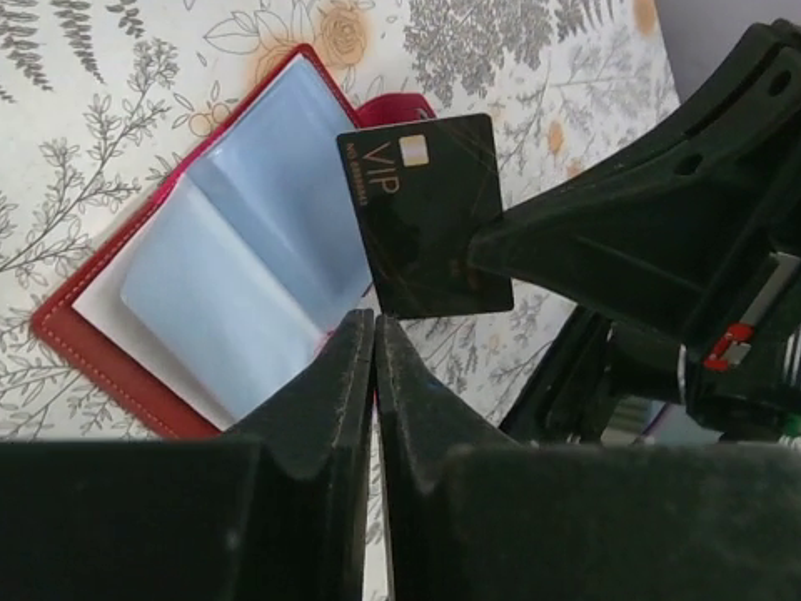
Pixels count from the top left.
What width must the gripper clear to close on the black card at (424, 189)? Reply in plain English.
My estimate is 5.2 cm.

Range to the black card at (424, 189)? Reply in plain English.
Maybe 23.2 cm.

